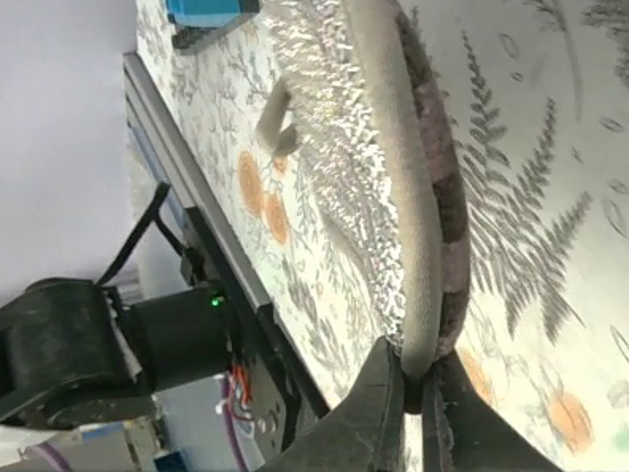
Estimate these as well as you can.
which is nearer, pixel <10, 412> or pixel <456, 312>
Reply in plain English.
In the depth comparison of pixel <10, 412> and pixel <456, 312>, the closer one is pixel <456, 312>.
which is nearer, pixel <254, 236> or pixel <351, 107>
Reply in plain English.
In the depth comparison of pixel <254, 236> and pixel <351, 107>, the closer one is pixel <351, 107>.
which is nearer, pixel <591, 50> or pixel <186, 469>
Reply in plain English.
In the depth comparison of pixel <591, 50> and pixel <186, 469>, the closer one is pixel <591, 50>.
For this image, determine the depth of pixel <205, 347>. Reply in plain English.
The camera sees pixel <205, 347> at a depth of 18 inches.
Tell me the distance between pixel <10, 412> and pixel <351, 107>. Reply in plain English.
Pixel <351, 107> lies at a distance from pixel <10, 412> of about 14 inches.
